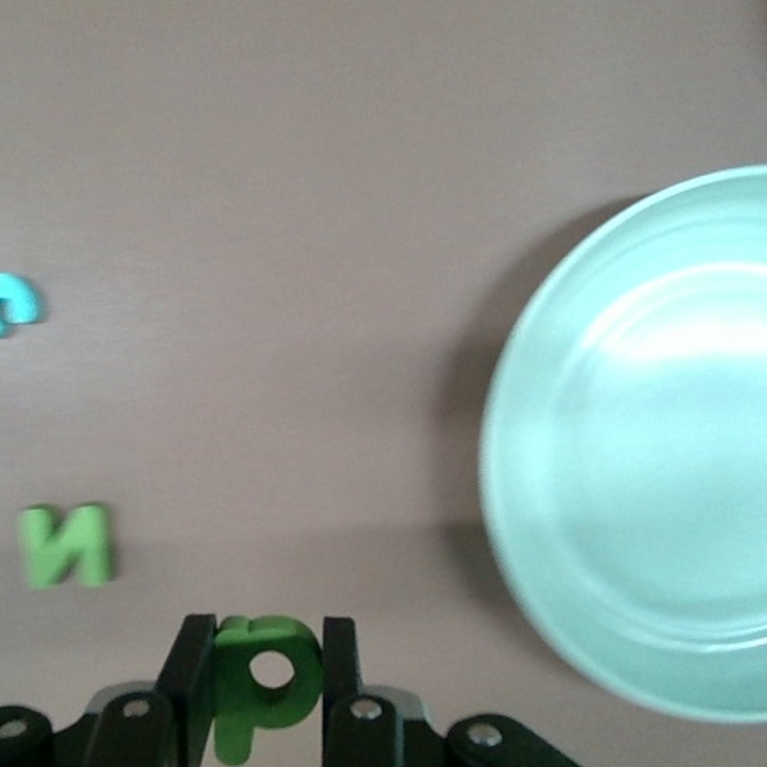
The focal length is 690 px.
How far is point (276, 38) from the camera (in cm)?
25.2
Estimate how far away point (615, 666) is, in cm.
25.2
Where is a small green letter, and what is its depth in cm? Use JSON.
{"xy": [82, 547], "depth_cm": 26.1}
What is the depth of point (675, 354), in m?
0.260
